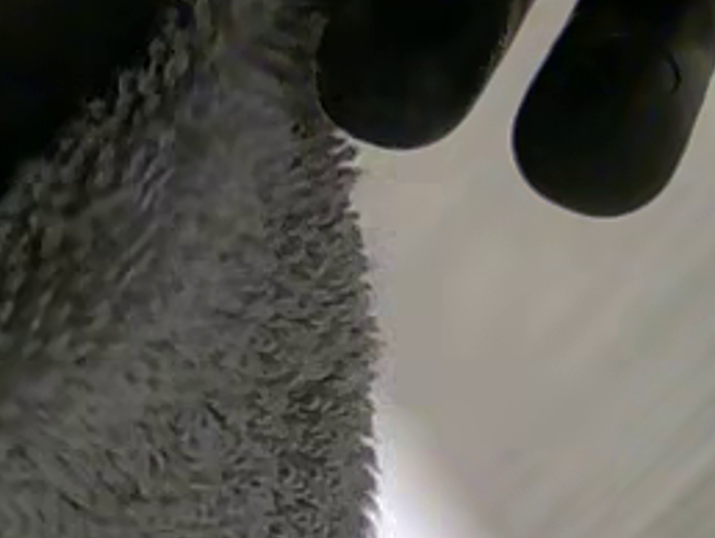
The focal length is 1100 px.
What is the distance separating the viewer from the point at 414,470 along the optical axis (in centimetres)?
74.9

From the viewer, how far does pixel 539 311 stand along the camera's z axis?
0.711 m

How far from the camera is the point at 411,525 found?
2.350 ft

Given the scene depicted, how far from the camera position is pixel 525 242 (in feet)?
2.372

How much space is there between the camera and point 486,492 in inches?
28.18

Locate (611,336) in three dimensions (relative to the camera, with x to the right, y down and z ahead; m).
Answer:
(0.152, 0.041, 0.682)

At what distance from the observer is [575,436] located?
0.687 meters

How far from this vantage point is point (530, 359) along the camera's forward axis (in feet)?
2.331

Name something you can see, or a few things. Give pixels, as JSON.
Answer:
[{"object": "fluffy towel", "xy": [73, 531]}]

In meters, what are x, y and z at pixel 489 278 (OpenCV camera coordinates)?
(0.085, 0.006, 0.735)

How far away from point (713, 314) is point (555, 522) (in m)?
0.158

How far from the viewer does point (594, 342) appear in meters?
0.687
